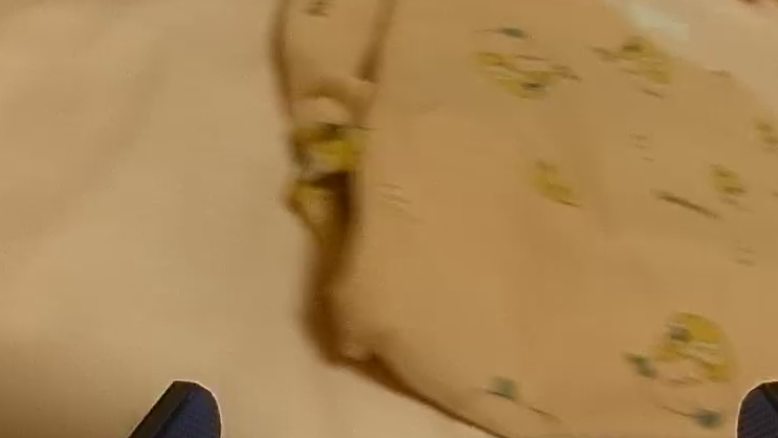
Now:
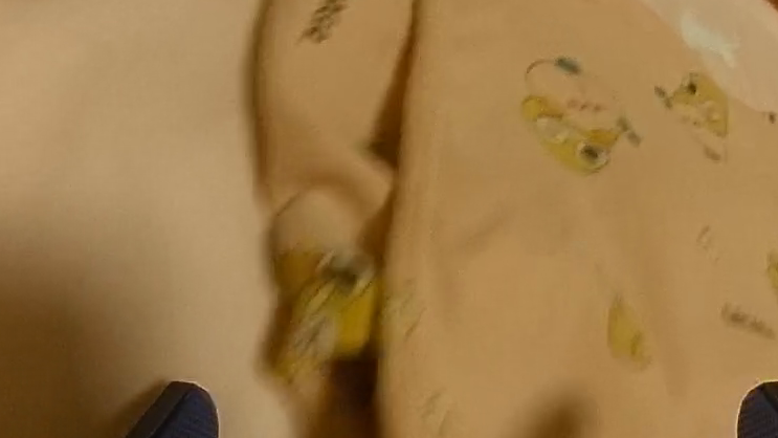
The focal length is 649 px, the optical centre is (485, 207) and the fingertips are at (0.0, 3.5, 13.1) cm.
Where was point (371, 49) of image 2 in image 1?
[355, 22]
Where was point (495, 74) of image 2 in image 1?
[446, 34]
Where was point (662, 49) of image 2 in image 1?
[603, 24]
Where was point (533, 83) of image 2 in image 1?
[481, 42]
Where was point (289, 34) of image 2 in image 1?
[298, 13]
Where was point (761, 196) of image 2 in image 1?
[707, 125]
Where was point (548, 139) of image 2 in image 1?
[494, 77]
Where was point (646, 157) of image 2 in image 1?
[584, 90]
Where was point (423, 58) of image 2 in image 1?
[392, 25]
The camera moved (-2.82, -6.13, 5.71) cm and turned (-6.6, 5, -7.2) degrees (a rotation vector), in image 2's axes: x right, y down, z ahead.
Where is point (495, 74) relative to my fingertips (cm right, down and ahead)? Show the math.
Same point in image 1: (446, 34)
Lens distortion: small
Without the rotation = (446, 34) rotated by (6.6, -5, 7.2) degrees = (414, -58)
Disparity in y = -58 - 74 = -132 px
Pixels from centre = -58 - 207 = -265 px
Depth = (focal length × move down - pixels from centre × move ahead) / disparity = (649 × (-6.13) - (-265) × 5.71) / (-132) = (-3978.37 - (-1513.15)) / (-132) = -2465.22 / (-132) = 18.7 cm
Right of the camera = (x - centre x) × depth / focal length = (495 - 485) × 18.7 / 649 = 0.3 cm
Down from the camera = (y - centre y) × depth / focal length = (74 - 207) × 18.7 / 649 = -3.8 cm
Offset = (right, down, depth) - fingertips = (0.3, -3.8, 18.7) - (0.0, 3.5, 13.1) = (0.3, -7.3, 5.6) cm
Between the fingers? no
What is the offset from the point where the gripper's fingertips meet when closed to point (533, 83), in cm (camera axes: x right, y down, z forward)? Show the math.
Same point in image 1: (481, 42)
Lens distortion: small
Without the rotation = (481, 42) rotated by (6.6, -5, 7.2) degrees = (449, -44)
Disparity in y = -44 - 83 = -127 px
Pixels from centre = -44 - 207 = -251 px
Depth = (focal length × move down - pixels from centre × move ahead) / disparity = (649 × (-6.13) - (-251) × 5.71) / (-127) = (-3978.37 - (-1433.21)) / (-127) = -2545.16 / (-127) = 20.0 cm
Right of the camera = (x - centre x) × depth / focal length = (533 - 485) × 20.0 / 649 = 1.5 cm
Down from the camera = (y - centre y) × depth / focal length = (83 - 207) × 20.0 / 649 = -3.8 cm
Offset = (right, down, depth) - fingertips = (1.5, -3.8, 20.0) - (0.0, 3.5, 13.1) = (1.5, -7.3, 6.9) cm
Between the fingers? no
